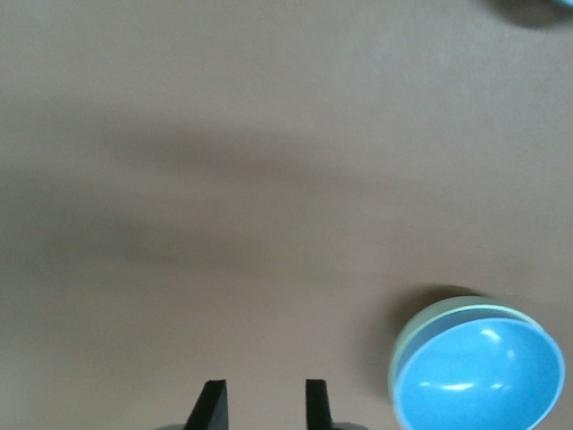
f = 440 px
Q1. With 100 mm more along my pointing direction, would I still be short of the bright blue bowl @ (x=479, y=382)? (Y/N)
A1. Y

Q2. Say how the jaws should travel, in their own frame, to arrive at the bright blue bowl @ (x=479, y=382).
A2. Move 174 mm right, 85 mm down and 217 mm forward.

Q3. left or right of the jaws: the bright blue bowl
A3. My answer: right.

